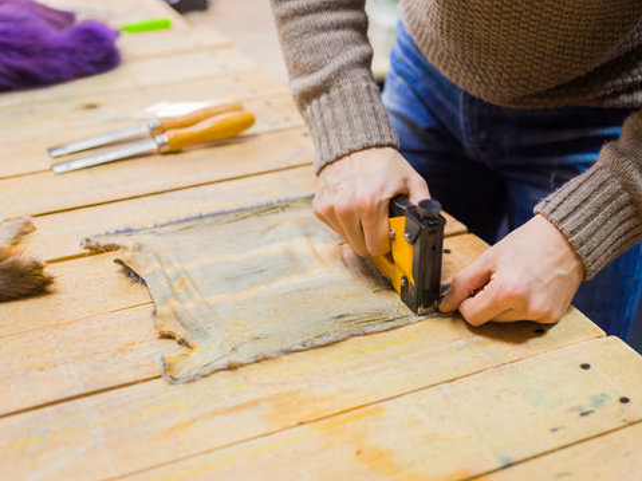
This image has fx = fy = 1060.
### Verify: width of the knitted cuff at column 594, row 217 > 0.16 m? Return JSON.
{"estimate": false}

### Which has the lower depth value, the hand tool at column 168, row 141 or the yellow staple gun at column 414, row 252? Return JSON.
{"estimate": "yellow staple gun"}

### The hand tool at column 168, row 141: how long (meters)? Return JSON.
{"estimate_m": 0.27}

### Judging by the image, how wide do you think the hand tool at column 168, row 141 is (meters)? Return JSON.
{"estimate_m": 0.03}

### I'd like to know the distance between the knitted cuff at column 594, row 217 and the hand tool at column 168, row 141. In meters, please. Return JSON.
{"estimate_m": 0.58}

